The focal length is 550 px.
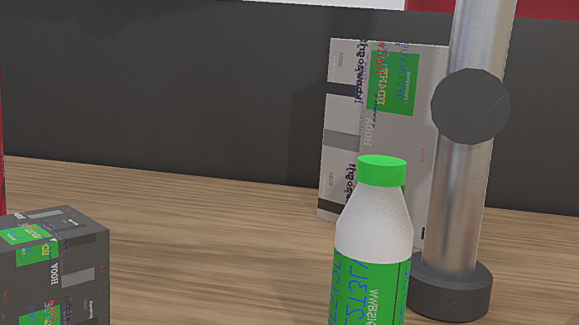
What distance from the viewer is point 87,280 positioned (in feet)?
1.076

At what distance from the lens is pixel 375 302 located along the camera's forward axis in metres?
0.335

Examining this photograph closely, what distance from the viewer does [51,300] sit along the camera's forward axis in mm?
315

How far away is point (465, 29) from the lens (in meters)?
0.403

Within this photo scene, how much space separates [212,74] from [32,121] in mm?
306

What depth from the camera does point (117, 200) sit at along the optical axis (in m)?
0.689

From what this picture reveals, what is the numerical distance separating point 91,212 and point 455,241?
0.416m

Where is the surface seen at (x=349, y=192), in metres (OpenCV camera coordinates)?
(0.069, 0.034, 0.636)

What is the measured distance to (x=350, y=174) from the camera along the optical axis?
631 millimetres

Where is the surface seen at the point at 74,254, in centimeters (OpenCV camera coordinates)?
(-12.2, 5.2, 31.9)

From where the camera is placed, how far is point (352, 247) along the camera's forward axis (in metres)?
0.333

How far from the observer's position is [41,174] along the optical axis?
0.780 m

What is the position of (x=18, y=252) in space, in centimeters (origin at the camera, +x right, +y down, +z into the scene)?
(-14.3, 4.8, 29.6)

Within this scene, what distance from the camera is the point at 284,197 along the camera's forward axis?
0.747 metres
